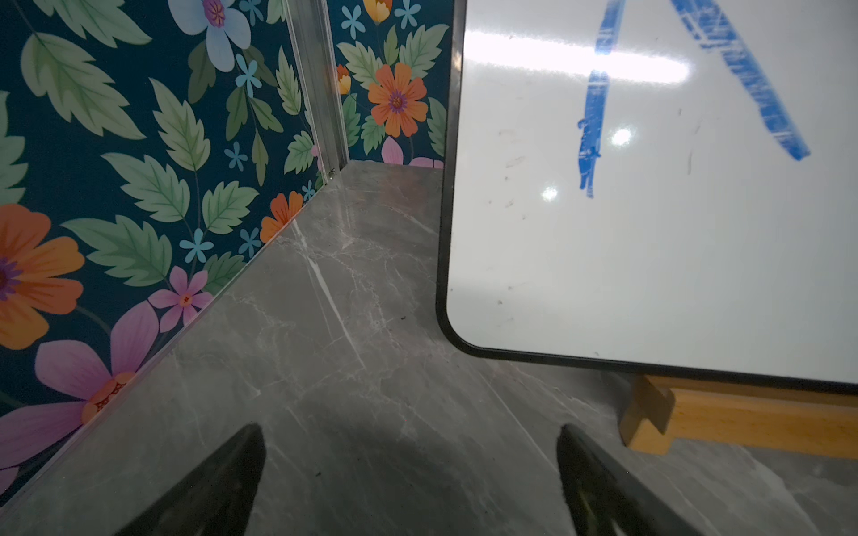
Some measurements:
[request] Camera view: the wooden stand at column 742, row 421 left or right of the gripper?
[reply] right
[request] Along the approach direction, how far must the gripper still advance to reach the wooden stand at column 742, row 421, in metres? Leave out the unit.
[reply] 0.020
